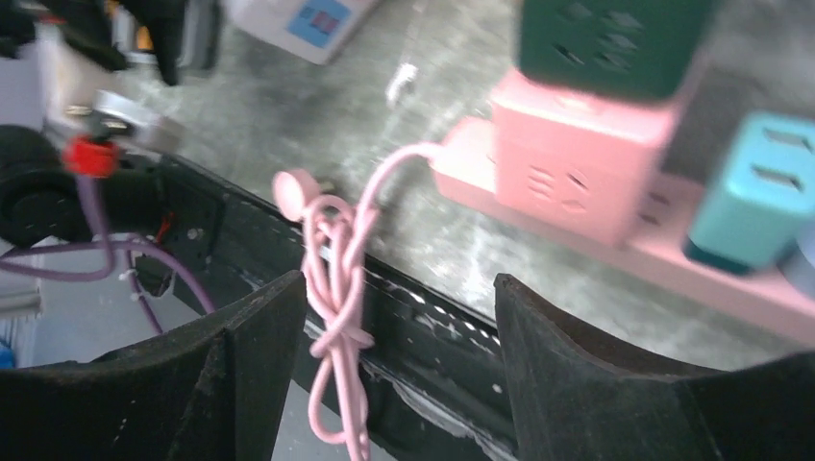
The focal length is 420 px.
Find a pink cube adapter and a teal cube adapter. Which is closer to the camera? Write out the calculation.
Pink cube adapter: pixel (567, 163), depth ≈ 15.4 cm
Teal cube adapter: pixel (759, 192), depth ≈ 12.8 cm
Compare the depths: 12.8 < 15.4
Closer to the camera: teal cube adapter
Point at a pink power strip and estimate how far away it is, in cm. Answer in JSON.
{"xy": [673, 264], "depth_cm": 17.0}
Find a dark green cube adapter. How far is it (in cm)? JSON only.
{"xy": [615, 43], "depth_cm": 12.4}
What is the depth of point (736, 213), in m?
0.135
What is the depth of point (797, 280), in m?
0.151
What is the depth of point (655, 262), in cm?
17.4
